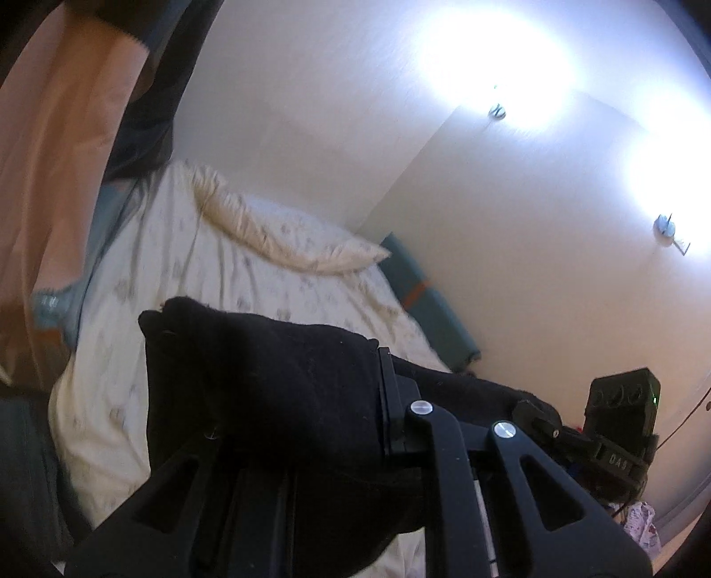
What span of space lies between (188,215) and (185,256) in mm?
180

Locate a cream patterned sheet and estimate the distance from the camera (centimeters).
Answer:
(187, 266), 72.7 centimeters

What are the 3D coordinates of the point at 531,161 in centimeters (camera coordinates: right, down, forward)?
(98.1, -69.8, 119.8)

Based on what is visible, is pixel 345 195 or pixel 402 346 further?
pixel 345 195

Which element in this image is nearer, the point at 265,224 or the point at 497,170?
the point at 265,224

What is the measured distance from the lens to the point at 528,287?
1183mm

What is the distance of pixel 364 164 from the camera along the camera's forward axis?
1734 millimetres

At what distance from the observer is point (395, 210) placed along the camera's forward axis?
189.0 cm

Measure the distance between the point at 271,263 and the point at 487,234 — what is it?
3.725 feet

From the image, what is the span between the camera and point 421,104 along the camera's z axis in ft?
5.065

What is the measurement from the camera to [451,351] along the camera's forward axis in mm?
1312

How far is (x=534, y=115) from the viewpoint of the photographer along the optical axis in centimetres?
116.4

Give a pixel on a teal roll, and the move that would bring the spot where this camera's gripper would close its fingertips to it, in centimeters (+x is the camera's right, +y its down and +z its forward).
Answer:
(427,302), offset (38.9, 6.0, 136.1)

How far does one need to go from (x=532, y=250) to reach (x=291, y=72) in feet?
5.161

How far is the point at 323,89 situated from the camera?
125.3 centimetres

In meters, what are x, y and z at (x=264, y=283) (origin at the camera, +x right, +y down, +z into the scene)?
(-0.334, -0.007, 0.942)

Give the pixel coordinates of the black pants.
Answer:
[249, 364]

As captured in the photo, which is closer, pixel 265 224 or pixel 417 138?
pixel 265 224

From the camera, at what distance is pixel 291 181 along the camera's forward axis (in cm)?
159.5

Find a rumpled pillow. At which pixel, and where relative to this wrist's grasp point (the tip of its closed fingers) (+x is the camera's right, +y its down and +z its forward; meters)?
[276,231], offset (-0.352, -0.269, 1.004)

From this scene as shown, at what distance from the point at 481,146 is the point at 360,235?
1.118 m
